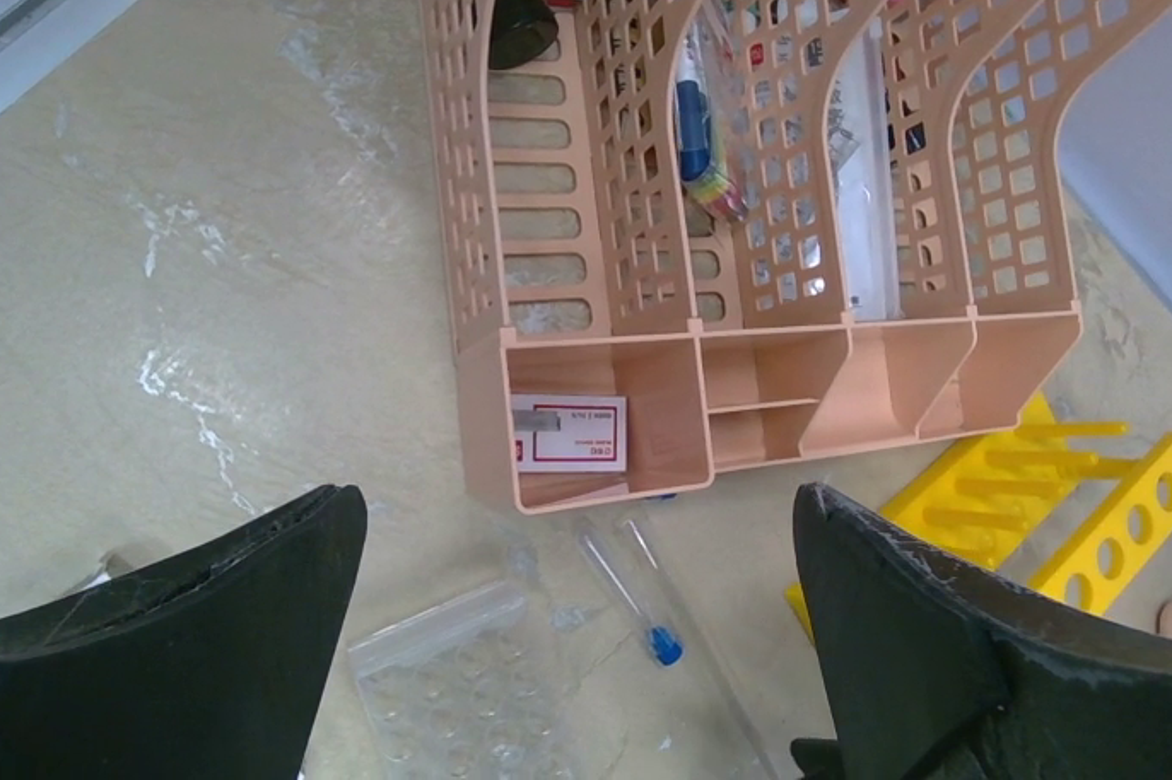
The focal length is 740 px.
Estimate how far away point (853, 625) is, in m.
0.112
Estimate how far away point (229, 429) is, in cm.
31.2
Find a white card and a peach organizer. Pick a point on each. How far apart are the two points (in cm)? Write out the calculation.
White card: pixel (569, 432), depth ≈ 35.3 cm
Peach organizer: pixel (733, 217), depth ≈ 38.8 cm
Gap across the image ≈ 13.9 cm
Depth gap = 38.8 - 35.3 = 3.5 cm
Straight-line distance = √(gap across the image² + depth gap²) = √(13.9² + 3.5²) = 14.3 cm
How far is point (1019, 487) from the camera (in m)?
0.417
